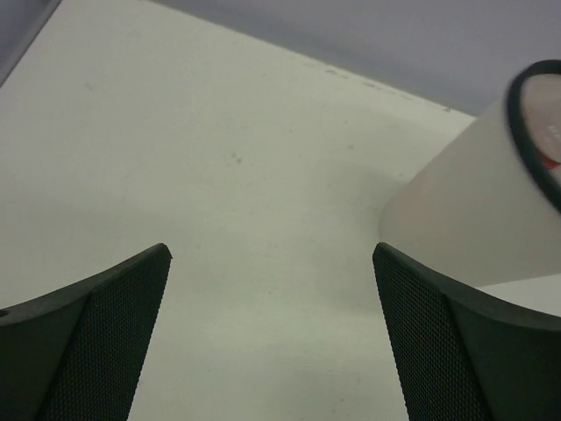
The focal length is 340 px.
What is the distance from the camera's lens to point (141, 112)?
1.484 feet

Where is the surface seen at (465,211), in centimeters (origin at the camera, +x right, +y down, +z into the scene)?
(17.2, -0.1, 32.6)

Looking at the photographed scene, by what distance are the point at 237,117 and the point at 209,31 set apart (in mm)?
170

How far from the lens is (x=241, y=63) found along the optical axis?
1.748 feet

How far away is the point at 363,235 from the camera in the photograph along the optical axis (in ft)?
1.55

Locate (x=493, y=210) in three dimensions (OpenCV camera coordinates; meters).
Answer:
(0.183, -0.002, 0.300)

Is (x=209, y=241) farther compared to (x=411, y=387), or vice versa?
(x=209, y=241)

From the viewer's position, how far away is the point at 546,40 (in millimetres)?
531

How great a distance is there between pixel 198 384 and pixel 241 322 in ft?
0.25

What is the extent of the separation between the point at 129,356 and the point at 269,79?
49.8cm

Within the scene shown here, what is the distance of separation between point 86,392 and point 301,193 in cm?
39.7

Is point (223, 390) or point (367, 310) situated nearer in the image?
point (223, 390)

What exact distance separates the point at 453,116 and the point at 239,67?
39.5 centimetres

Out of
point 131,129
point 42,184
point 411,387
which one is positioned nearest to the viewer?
point 411,387

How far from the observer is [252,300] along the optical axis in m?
0.40

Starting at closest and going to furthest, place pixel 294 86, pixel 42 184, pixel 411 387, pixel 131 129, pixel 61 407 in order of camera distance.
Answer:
pixel 61 407
pixel 411 387
pixel 42 184
pixel 131 129
pixel 294 86

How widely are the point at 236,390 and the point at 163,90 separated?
39.5cm

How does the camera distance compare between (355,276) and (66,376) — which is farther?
(355,276)

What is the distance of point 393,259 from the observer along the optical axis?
0.12 m

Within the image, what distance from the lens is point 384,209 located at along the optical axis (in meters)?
0.49

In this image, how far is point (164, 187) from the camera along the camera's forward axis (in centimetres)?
42.1

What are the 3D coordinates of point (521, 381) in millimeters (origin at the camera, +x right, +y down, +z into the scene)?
(43, 31, 62)

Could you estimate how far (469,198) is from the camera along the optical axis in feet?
1.05
